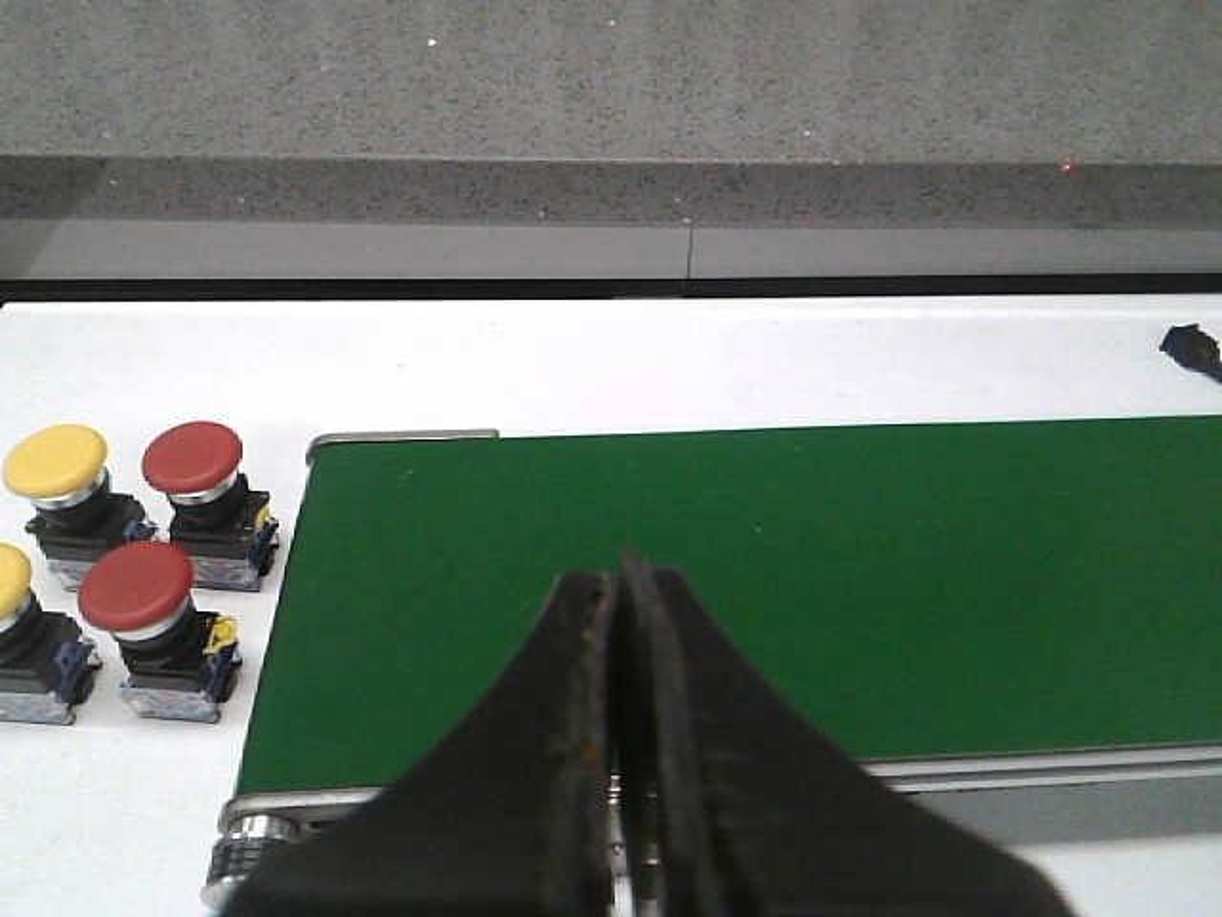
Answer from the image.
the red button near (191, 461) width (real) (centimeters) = 3.8
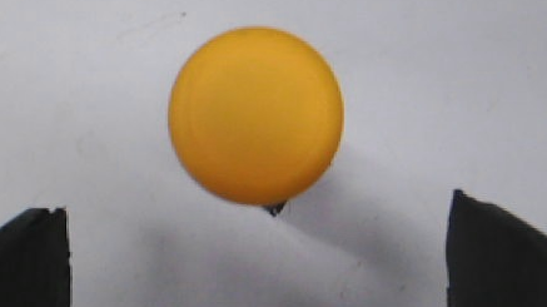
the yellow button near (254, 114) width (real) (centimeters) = 3.9
